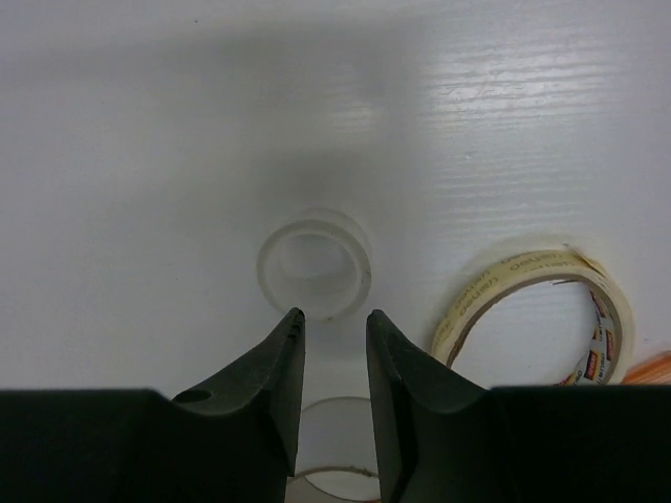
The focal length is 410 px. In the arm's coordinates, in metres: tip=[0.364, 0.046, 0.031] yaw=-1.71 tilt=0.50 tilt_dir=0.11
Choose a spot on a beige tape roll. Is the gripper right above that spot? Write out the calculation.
Beige tape roll: at (604, 364)
Where the gripper would land: (348, 271)
Offset right in the picture ~ 0.119 m
Offset up in the picture ~ -0.038 m
Picture right, in the arm's axes = (cos(yaw), sin(yaw)) = (cos(-1.71), sin(-1.71)) = (-0.139, -0.990)
Picture up, in the arm's axes = (-sin(yaw), cos(yaw)) = (0.990, -0.139)
Move = offset right * picture right + offset up * picture up = 0.119 * (-0.139, -0.990) + (-0.038) * (0.990, -0.139) = (-0.054, -0.113) m
Target = tip + move = (0.364, 0.046) + (-0.054, -0.113) = (0.310, -0.067) m
Length of the move = sqrt((-0.054)**2 + (-0.113)**2) = 0.125 m
Lined up (within 0.02 m)? 0.125 >= 0.02, so no
